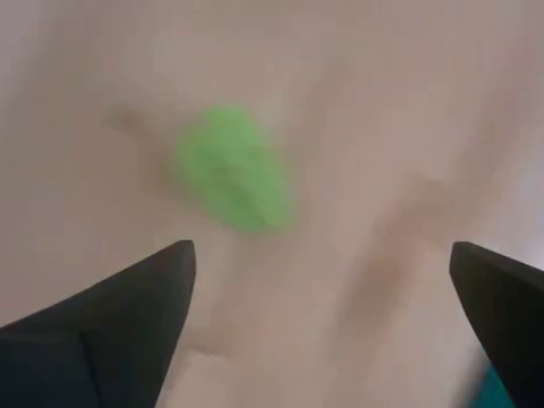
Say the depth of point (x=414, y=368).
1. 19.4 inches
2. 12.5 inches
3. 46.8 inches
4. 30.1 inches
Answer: 2
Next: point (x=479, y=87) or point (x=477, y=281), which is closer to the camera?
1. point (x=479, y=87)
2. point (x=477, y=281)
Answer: 2
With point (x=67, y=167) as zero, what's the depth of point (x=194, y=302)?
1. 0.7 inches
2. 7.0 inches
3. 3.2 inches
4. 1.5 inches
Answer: 4
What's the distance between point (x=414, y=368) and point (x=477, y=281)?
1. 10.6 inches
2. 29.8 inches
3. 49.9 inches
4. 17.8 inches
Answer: 1
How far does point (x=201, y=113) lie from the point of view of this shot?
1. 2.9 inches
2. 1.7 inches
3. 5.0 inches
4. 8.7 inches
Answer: 4
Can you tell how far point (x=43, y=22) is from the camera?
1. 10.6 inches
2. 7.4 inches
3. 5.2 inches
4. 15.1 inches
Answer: 2
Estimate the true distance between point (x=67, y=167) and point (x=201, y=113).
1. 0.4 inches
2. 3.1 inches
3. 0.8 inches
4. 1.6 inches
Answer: 2
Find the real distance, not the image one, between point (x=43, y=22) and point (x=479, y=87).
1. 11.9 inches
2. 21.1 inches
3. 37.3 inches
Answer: 1
